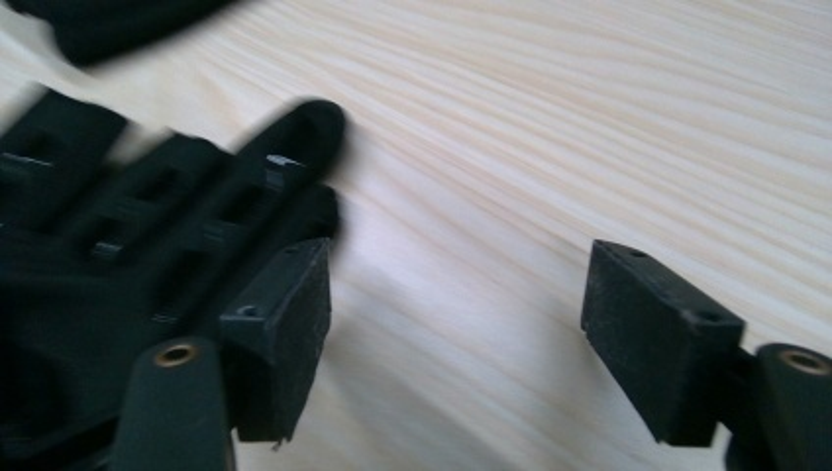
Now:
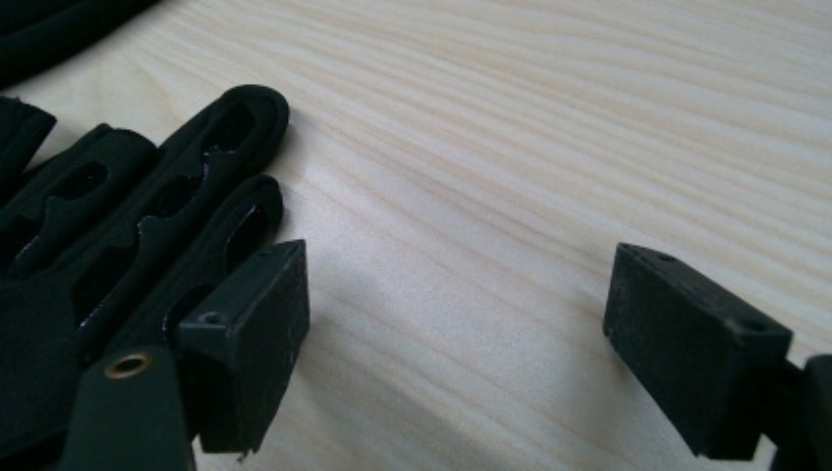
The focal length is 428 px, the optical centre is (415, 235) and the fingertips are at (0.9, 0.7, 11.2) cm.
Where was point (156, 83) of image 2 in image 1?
[219, 92]
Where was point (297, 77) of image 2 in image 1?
[353, 91]
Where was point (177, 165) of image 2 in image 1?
[245, 173]
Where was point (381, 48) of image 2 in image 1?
[433, 65]
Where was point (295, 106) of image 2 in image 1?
[352, 120]
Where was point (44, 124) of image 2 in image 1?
[115, 126]
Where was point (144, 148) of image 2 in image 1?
[213, 155]
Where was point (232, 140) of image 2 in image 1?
[295, 150]
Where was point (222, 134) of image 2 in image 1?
[287, 145]
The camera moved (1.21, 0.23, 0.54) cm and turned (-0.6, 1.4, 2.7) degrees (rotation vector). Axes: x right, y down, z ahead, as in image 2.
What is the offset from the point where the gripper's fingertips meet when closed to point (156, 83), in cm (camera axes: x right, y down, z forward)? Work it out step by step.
Match in image 1: (219, 92)
Lens distortion: small
With the camera's turn undone = (219, 92) rotated by (0.6, -1.4, -2.7) degrees = (199, 95)
Shift in x = 199 − 156 = 43 px
Pixels from centre = 199 − 415 = -216 px
Depth = (focal length × move right − pixels from centre × move ahead) ÷ shift = (428 × 1.21 − (-216) × 0.54) ÷ 43 = (517.88 − (-116.64)) ÷ 43 = 634.52 ÷ 43 = 14.8 cm
Right of the camera ≈ -9.1 cm
Down from the camera ≈ -5.3 cm
From the fingertips = (right, down, depth) − fingertips = (-9.1, -5.3, 14.8) − (0.9, 0.7, 11.2) = (-10.0, -6.0, 3.6) cm
Would the fingertips close on that exact spot? no
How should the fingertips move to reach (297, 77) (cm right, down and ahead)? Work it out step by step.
Match in image 1: (353, 91)
Lens distortion: small
With the camera's turn undone = (353, 91) rotated by (0.6, -1.4, -2.7) degrees = (335, 89)
Shift in x = 335 − 297 = 38 px
Pixels from centre = 335 − 415 = -80 px
Depth = (focal length × move right − pixels from centre × move ahead) ÷ shift = (428 × 1.21 − (-80) × 0.54) ÷ 38 = (517.88 − (-43.2)) ÷ 38 = 561.08 ÷ 38 = 14.8 cm
Right of the camera = (x − centre x) × depth ÷ focal length = (297 − 415) × 14.8 ÷ 428 = -4.1 cm
Down from the camera = (y − centre y) × depth ÷ focal length = (77 − 235) × 14.8 ÷ 428 = -5.5 cm
From the fingertips = (right, down, depth) − fingertips = (-4.1, -5.5, 14.8) − (0.9, 0.7, 11.2) = (-5.0, -6.2, 3.6) cm
Would the fingertips close on that exact spot? no
